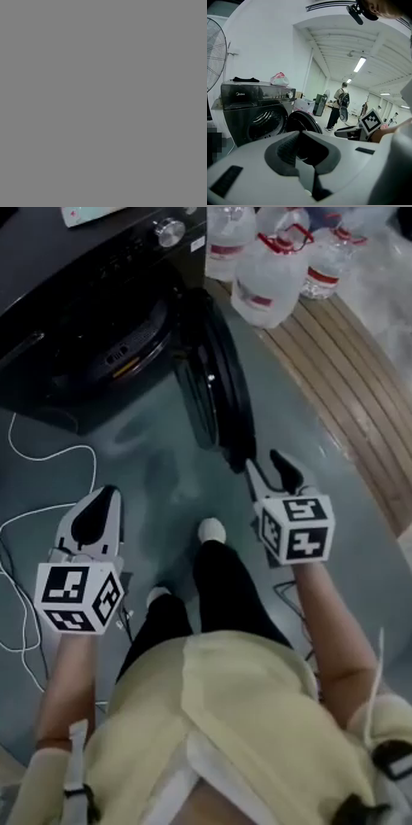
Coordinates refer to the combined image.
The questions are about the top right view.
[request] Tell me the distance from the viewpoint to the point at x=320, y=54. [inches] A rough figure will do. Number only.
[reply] 93
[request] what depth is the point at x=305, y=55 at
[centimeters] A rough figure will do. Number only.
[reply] 165
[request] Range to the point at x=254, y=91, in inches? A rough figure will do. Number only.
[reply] 10
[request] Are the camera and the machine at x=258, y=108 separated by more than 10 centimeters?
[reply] Yes
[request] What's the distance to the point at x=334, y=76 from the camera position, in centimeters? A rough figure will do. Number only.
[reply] 483
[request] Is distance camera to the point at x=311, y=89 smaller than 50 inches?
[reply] No
